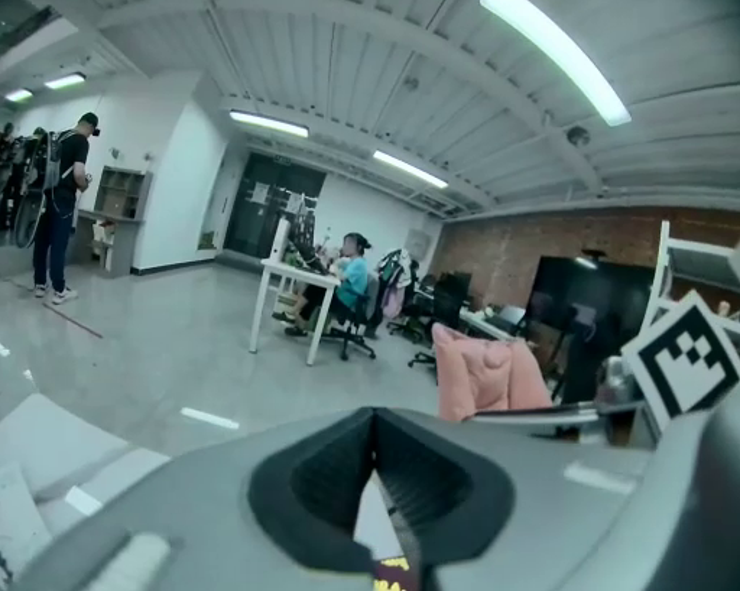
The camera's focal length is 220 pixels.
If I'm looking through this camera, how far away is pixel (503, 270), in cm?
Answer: 300.8 centimetres
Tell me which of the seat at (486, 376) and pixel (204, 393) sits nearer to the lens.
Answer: the seat at (486, 376)
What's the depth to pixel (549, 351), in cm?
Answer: 193.4 centimetres
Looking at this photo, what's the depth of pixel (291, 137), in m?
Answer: 3.229 metres
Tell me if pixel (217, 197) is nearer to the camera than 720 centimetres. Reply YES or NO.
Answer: YES
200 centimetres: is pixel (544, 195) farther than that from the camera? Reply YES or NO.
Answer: YES
